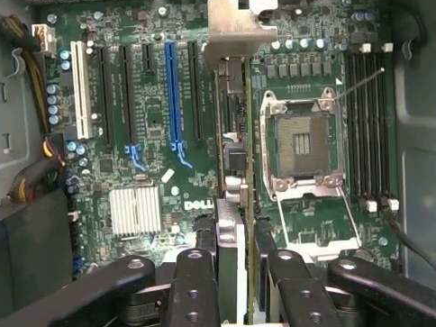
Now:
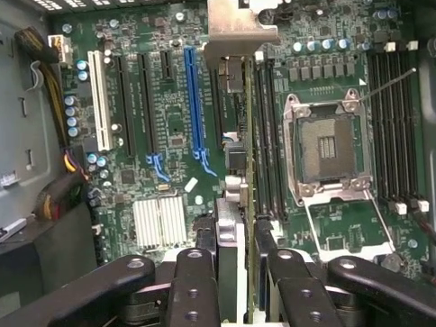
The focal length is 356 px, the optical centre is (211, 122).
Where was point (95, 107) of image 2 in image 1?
[75, 96]
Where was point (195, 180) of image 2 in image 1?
[171, 171]
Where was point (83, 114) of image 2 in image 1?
[64, 103]
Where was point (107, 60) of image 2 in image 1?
[89, 51]
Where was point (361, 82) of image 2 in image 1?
[338, 81]
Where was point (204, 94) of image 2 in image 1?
[184, 87]
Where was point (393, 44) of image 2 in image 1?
[368, 45]
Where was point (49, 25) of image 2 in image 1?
[35, 15]
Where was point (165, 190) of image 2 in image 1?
[142, 180]
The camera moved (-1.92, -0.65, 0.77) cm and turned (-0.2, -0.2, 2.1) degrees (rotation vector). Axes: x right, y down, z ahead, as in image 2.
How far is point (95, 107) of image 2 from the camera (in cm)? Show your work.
Match in image 1: (75, 96)
Lens distortion: small
With the camera's turn undone = (75, 96) rotated by (0.2, 0.2, -2.1) degrees = (76, 100)
Parallax in x = 76 − 95 = -19 px
Pixels from centre = 76 − 211 = -135 px
Depth = (focal length × move right − pixels from centre × move ahead) / parallax = (356 × (-1.92) − (-135) × 0.77) / (-19) = (-683.52 − (-103.95)) / (-19) = -579.57 / (-19) = 30.5 cm
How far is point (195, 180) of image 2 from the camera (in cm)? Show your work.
Match in image 1: (171, 171)
Lens distortion: small
With the camera's turn undone = (171, 171) rotated by (0.2, 0.2, -2.1) degrees = (174, 171)
Parallax in x = 174 − 195 = -21 px
Pixels from centre = 174 − 211 = -37 px
Depth = (focal length × move right − pixels from centre × move ahead) / parallax = (356 × (-1.92) − (-37) × 0.77) / (-21) = (-683.52 − (-28.49)) / (-21) = -655.03 / (-21) = 31.2 cm
